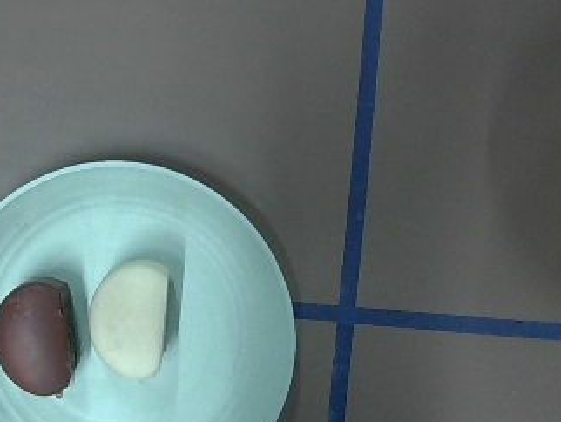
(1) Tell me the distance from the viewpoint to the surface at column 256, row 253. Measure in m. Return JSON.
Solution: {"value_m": 0.45}
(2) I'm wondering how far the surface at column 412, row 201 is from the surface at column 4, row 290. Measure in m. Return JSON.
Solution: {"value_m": 0.24}
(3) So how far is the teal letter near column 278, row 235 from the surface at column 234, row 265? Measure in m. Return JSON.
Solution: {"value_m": null}
